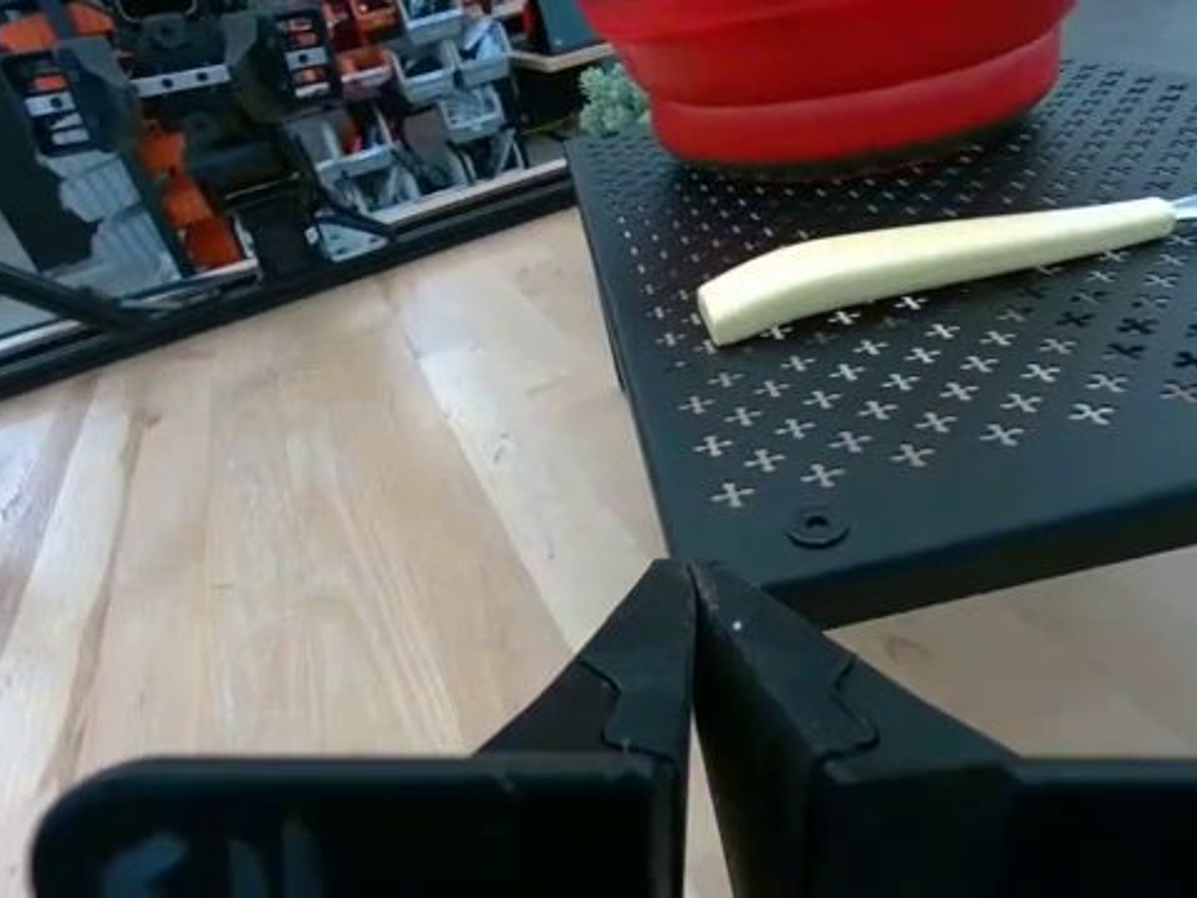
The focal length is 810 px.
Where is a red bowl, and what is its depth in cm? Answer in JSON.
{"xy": [804, 83], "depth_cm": 22.8}
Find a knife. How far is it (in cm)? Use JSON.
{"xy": [819, 275], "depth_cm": 17.9}
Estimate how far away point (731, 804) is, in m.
0.081
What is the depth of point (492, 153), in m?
2.362
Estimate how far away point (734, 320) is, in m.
0.179
